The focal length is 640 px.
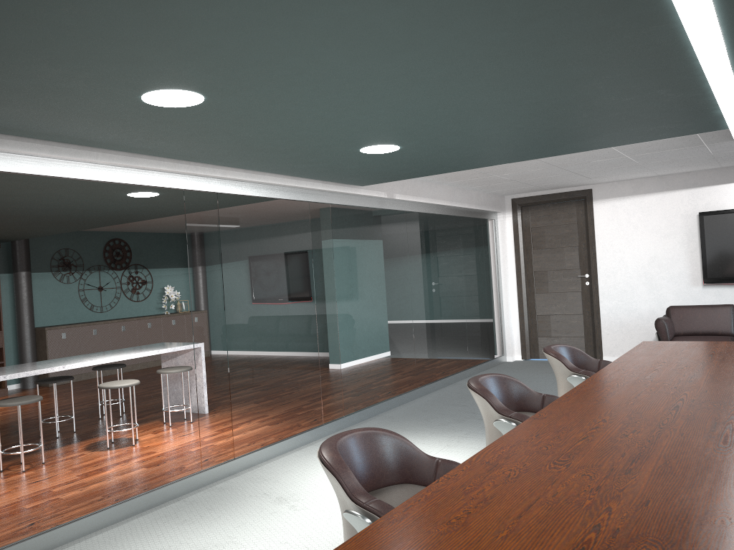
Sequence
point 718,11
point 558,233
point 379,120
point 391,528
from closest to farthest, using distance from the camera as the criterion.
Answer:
point 391,528
point 718,11
point 379,120
point 558,233

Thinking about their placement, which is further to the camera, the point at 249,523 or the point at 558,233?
the point at 558,233

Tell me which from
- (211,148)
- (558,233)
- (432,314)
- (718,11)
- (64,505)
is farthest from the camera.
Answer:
(558,233)

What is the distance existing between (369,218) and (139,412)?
3.14 metres

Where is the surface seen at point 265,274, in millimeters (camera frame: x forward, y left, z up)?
(4602, 734, 3)

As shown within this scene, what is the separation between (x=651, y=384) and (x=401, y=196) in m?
3.71

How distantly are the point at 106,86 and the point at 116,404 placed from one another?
5.46m

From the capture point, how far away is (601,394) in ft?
8.61

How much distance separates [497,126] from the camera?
3490 mm

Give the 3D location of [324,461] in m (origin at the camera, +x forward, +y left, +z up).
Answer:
(1.85, 0.12, -0.54)

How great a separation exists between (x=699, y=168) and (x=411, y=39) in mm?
6025

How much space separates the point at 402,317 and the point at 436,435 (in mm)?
1564

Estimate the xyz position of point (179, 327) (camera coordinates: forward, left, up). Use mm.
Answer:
(10741, 3167, -890)

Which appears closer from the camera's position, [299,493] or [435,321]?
[299,493]

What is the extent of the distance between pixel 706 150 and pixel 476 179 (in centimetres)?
214

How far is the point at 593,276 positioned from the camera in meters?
7.86

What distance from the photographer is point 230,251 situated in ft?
14.2

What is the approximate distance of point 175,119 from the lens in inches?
114

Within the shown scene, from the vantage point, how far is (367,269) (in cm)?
573

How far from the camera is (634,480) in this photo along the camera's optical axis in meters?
1.60

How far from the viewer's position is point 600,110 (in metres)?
3.28

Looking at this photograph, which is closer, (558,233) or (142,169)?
(142,169)

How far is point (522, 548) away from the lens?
4.12 feet
